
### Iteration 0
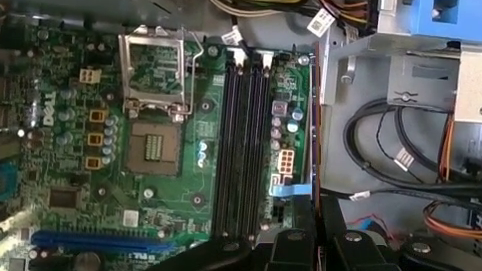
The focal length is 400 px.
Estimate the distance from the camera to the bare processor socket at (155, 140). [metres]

The camera is 0.310 m from the bare processor socket at (155, 140).


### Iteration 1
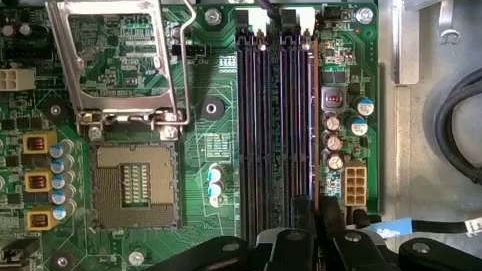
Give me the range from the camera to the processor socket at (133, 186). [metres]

Somewhere near 0.190 m.


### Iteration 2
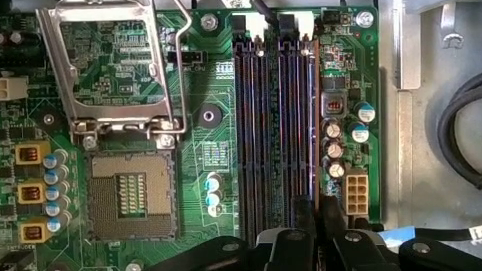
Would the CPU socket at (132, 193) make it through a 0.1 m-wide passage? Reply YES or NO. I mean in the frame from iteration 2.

YES

